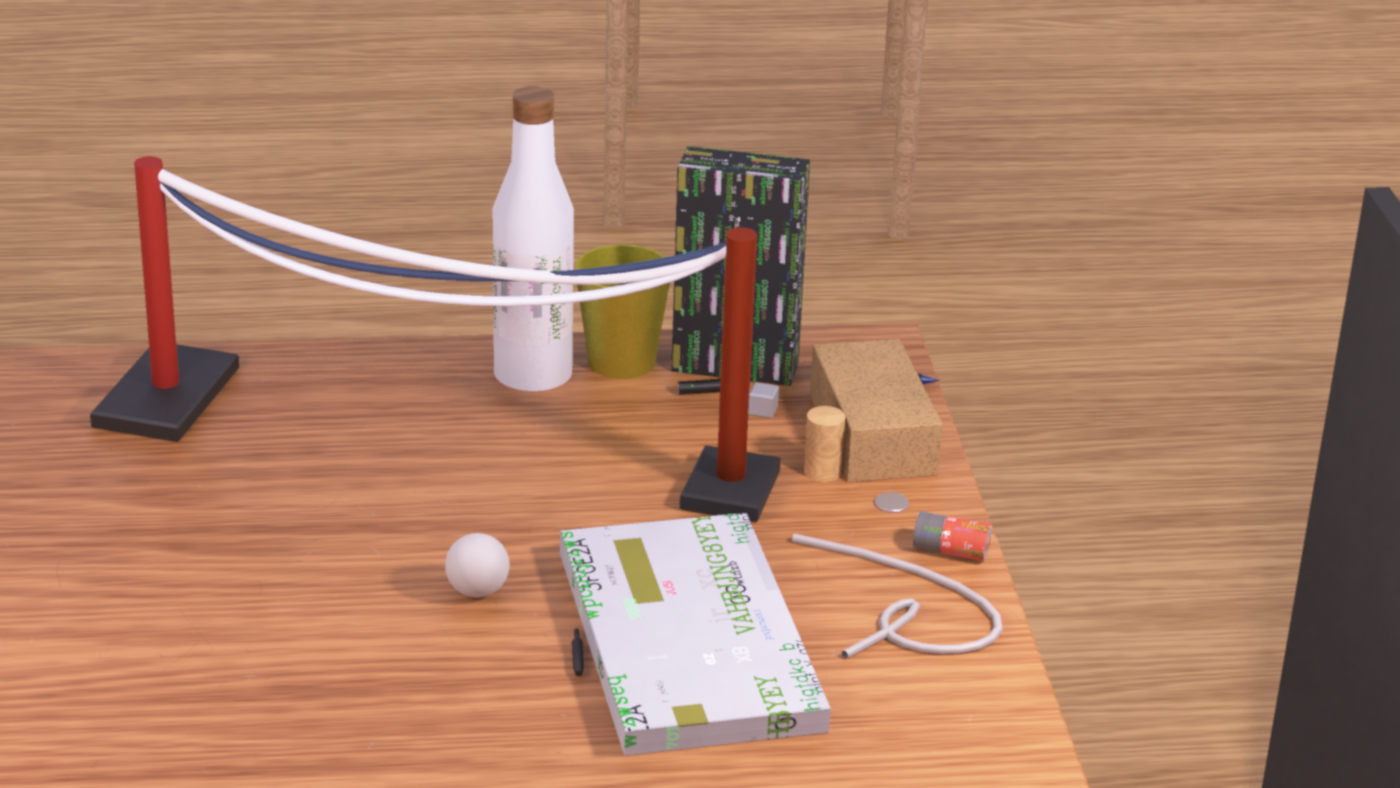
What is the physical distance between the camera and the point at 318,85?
13.121ft

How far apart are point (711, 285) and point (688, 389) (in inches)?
3.18

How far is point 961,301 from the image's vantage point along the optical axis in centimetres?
349.1

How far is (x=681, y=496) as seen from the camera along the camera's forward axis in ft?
6.33

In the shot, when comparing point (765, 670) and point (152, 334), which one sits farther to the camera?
point (152, 334)

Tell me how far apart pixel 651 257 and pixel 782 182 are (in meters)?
0.14

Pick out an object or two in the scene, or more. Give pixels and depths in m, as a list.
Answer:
- battery (952, 536): 1.883 m
- ball (477, 565): 1.810 m

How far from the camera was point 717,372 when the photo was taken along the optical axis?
6.878 ft

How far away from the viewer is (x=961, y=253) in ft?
11.83

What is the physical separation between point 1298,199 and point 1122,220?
266 mm

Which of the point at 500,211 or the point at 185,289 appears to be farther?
the point at 185,289

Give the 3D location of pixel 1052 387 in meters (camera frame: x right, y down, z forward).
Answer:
(0.426, -0.008, 3.311)

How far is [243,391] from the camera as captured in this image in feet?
6.76

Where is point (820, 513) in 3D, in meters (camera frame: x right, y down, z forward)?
(0.085, 0.085, 1.939)

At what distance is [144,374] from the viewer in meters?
2.05

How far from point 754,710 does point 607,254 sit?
510 millimetres

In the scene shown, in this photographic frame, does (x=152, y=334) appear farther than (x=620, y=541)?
Yes

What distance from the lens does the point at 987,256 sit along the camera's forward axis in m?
3.60
